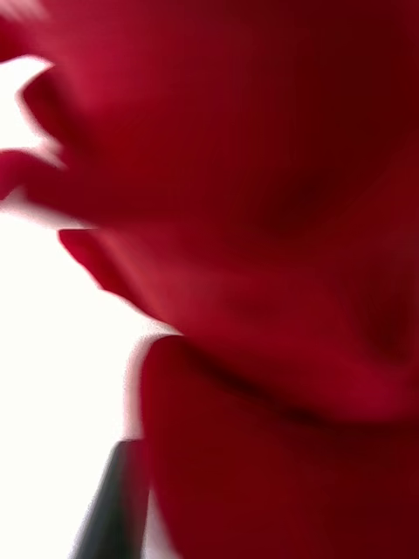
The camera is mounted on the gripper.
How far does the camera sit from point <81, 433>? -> 0.096 metres.
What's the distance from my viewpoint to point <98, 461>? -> 0.097 metres.
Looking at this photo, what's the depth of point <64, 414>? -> 0.094 metres.
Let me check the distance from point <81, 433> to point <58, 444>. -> 0.008 metres.
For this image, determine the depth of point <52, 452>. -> 0.097 metres.
